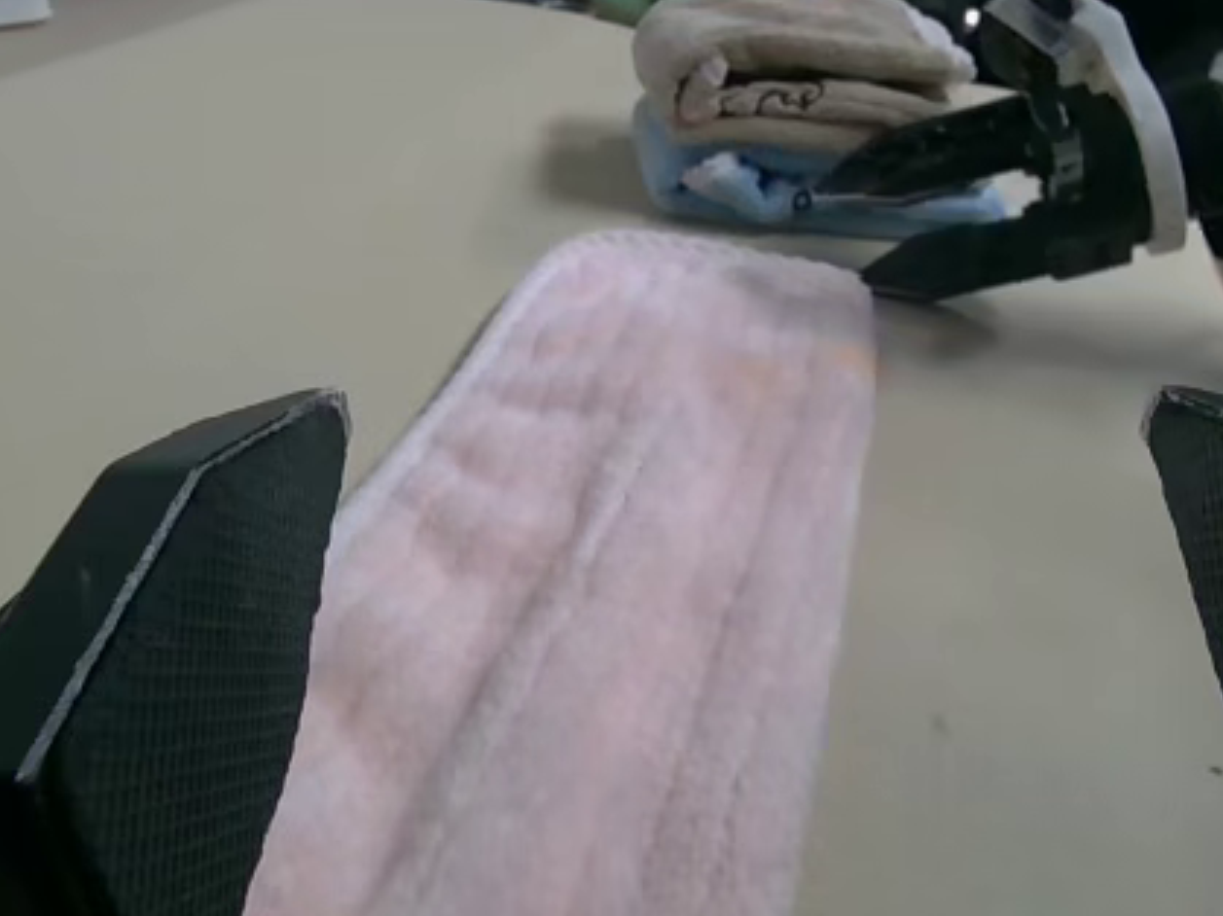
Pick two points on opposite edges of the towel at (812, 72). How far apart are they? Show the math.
Actual span ≈ 14.3 cm
Opposite edges: (636, 62), (965, 81)
Span in pixels = √((965 − 636)² + (81 − 62)²) = 330 px
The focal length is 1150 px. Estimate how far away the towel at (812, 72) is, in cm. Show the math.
Depth = focal length × actual span / span in pixels = 1150 × 14.3 / 330 = 49.8 cm
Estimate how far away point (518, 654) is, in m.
0.25
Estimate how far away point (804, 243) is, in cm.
49.7
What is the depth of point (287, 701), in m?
0.09
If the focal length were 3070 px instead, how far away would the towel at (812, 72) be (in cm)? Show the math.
Depth = focal length × actual span / span in pixels = 3070 × 14.3 / 330 = 133.0 cm
